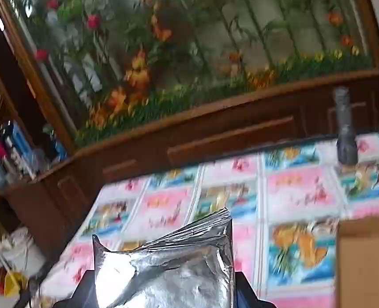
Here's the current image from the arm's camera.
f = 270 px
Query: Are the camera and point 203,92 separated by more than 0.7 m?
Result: Yes
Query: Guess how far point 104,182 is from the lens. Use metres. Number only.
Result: 1.55
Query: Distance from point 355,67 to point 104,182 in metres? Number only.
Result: 1.54
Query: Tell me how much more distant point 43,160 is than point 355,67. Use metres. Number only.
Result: 0.35
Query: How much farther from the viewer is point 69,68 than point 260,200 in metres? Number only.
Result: 0.89
